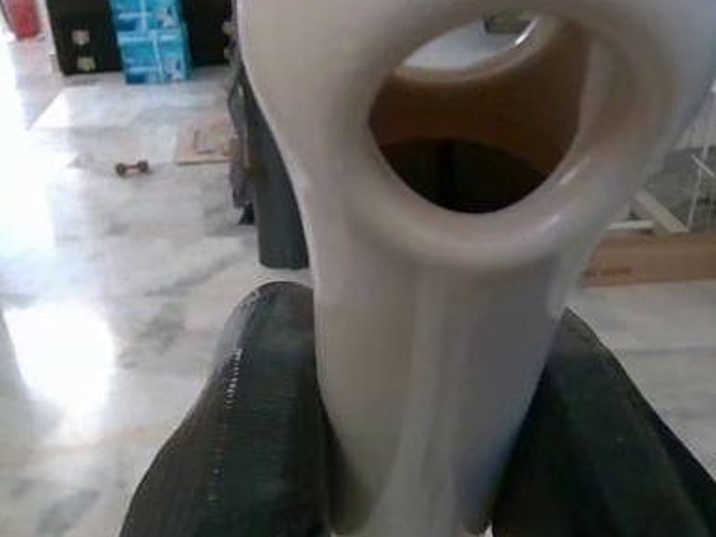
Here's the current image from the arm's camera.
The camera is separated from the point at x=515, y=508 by 8 centimeters.
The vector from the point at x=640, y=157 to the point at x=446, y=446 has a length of 3 centimeters.
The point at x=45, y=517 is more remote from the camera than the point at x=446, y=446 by 107 centimeters.
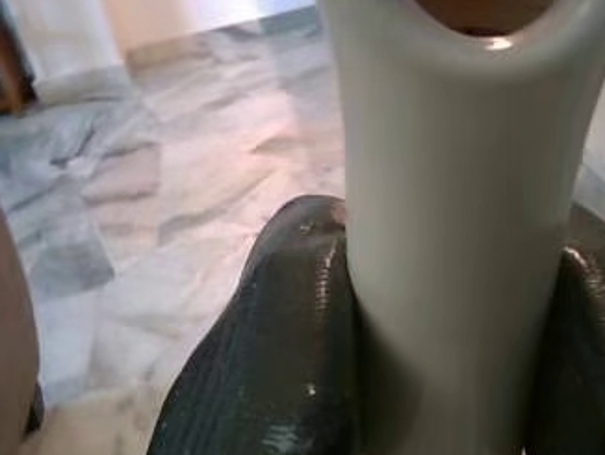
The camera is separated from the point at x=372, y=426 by 8 centimeters.
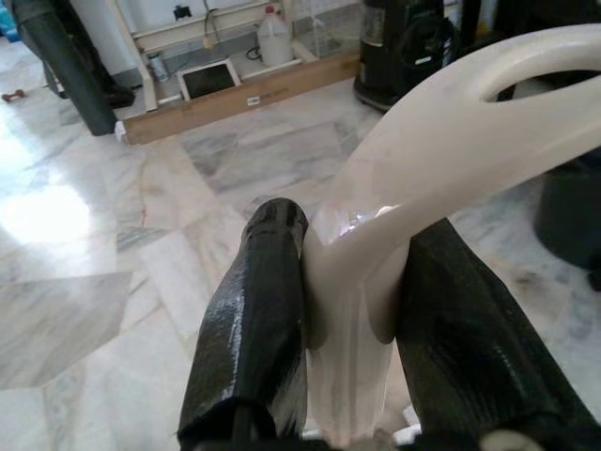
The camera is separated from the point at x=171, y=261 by 106 centimeters.
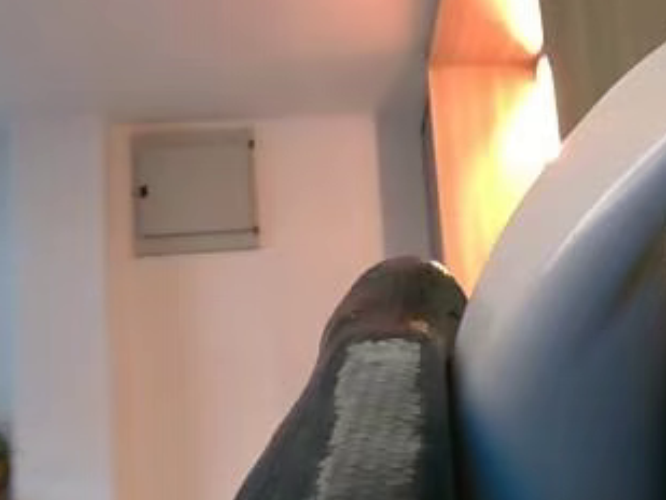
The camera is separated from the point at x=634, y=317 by 6 centimeters.
